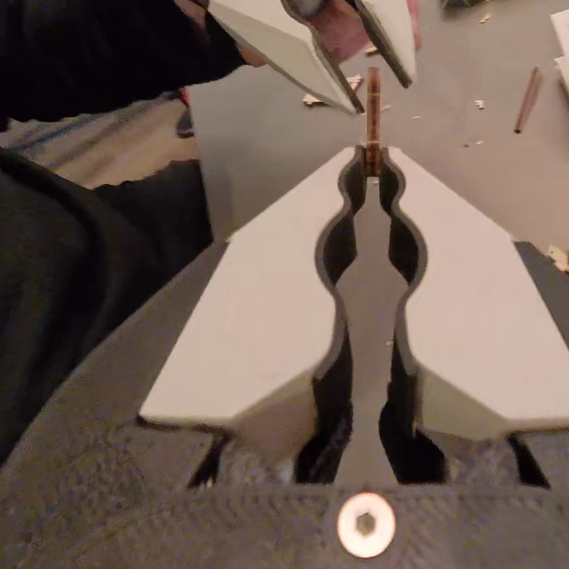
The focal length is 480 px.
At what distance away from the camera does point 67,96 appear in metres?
0.364

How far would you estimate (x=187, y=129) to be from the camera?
2.091m

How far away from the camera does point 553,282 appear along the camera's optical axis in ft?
0.261

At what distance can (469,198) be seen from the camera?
0.795 feet

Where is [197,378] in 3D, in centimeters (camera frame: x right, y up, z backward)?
(-1.1, -1.2, -7.6)

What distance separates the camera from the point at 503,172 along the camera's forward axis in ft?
0.780

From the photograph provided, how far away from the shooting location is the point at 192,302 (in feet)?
0.285

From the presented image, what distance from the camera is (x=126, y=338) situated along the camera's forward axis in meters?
0.083

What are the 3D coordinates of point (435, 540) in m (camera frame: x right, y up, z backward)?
(0.016, -0.025, -0.052)

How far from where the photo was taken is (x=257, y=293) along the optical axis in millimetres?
86

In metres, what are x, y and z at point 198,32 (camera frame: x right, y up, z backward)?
(-0.052, 0.158, -0.286)

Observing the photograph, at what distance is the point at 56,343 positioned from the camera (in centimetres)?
24.0

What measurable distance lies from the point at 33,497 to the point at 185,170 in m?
0.399
